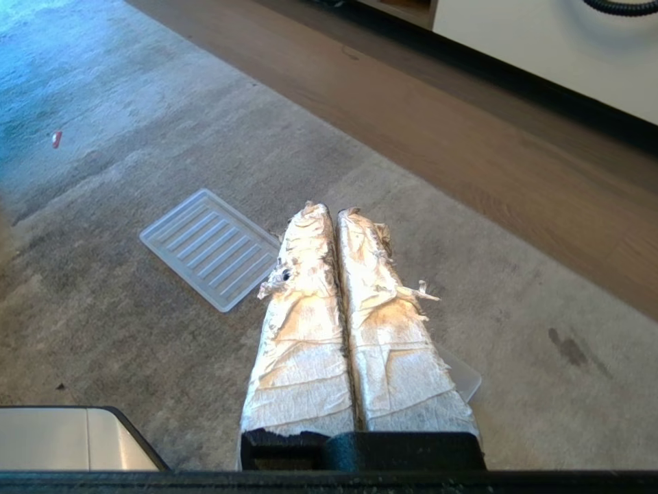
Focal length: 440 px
Comparing the spot at pixel [423, 39] and the spot at pixel [510, 127], the smaller distance from the camera belongs to the spot at pixel [510, 127].
The direct distance between the spot at pixel [510, 127] and the spot at pixel [60, 181] works out to 1.098 m.
In the real scene, the spot at pixel [551, 255] and the spot at pixel [598, 220] are separated by 0.155 m, point to point.
The camera sees the spot at pixel [598, 220] at a depth of 0.959 m.
